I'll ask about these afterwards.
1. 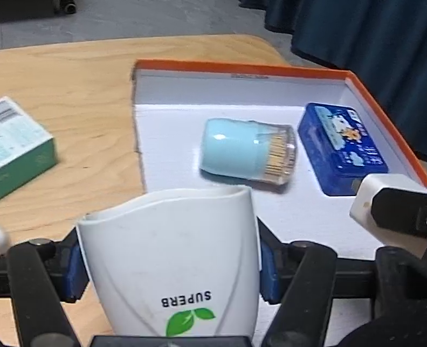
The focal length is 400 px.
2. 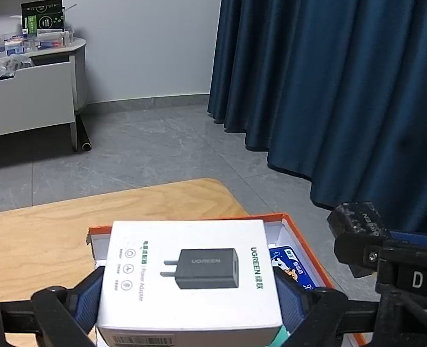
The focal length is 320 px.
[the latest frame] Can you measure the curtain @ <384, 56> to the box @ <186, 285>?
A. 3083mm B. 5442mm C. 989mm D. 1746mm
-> C
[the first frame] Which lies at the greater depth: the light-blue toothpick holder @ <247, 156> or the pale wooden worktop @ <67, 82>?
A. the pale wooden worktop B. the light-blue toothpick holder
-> A
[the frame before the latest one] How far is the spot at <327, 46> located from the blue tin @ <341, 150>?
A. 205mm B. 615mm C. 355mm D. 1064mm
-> D
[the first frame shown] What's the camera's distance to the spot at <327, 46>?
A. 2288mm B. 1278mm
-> B
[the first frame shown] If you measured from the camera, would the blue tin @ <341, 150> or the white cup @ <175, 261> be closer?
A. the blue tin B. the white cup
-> B
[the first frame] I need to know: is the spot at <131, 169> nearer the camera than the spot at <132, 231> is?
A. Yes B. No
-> B
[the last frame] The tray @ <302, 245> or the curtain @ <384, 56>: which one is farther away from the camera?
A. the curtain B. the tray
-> A
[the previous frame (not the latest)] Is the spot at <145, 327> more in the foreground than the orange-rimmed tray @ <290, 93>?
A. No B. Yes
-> B
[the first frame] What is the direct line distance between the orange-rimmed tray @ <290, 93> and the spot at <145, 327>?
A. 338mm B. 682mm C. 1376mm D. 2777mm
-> A
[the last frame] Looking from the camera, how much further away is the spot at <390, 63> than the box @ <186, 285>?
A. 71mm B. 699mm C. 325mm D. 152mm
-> B
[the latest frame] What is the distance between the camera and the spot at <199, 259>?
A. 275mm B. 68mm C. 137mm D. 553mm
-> C
